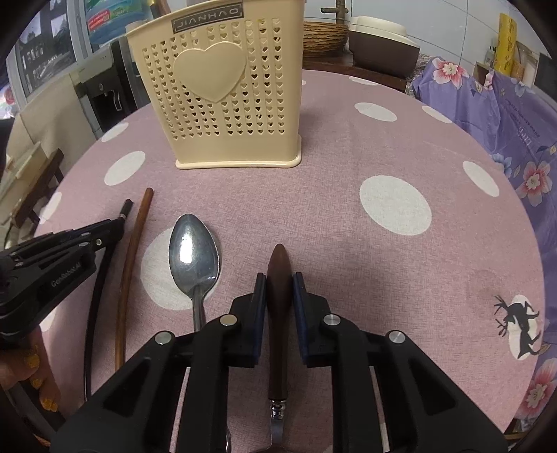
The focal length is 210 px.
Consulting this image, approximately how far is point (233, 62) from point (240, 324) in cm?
15.8

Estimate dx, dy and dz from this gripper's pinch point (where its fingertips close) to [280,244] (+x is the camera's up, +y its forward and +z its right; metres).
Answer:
(0.024, 0.012, 0.000)

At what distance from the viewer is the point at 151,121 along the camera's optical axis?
30.4 centimetres

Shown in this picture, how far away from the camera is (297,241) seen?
0.148 m

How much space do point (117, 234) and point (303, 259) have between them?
0.156 m

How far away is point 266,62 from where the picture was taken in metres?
0.116

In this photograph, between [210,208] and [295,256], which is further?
[210,208]

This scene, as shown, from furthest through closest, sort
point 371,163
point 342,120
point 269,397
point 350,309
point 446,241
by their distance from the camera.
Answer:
point 342,120 > point 371,163 > point 446,241 > point 350,309 > point 269,397

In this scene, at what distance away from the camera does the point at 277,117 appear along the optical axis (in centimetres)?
15.6

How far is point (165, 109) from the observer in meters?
0.148

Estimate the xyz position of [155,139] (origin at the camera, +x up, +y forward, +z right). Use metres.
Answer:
(0.125, 0.257, -0.179)

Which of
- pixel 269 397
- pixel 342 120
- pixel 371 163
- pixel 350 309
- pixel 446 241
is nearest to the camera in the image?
pixel 269 397

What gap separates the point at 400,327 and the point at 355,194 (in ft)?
0.363

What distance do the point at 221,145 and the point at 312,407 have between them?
8.29 inches

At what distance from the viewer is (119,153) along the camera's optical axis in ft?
0.822

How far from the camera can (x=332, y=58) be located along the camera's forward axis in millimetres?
556

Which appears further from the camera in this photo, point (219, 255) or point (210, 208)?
point (210, 208)

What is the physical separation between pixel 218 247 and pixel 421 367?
0.138 metres

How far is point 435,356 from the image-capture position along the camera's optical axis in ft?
0.294

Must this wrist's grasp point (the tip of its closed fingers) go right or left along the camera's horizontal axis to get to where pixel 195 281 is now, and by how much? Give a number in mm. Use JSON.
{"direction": "left", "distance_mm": 53}

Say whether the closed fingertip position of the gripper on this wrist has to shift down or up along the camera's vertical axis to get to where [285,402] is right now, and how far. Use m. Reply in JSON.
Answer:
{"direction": "down", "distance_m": 0.058}

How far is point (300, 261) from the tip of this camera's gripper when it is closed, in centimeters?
2.1

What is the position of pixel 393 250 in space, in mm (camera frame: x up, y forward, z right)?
(-18, 139, 83)

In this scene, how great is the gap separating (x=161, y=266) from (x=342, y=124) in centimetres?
25.4

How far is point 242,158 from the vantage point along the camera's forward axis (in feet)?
0.636

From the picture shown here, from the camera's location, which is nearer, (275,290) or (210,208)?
(275,290)

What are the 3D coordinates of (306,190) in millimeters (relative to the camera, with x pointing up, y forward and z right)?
(29, 177, 23)
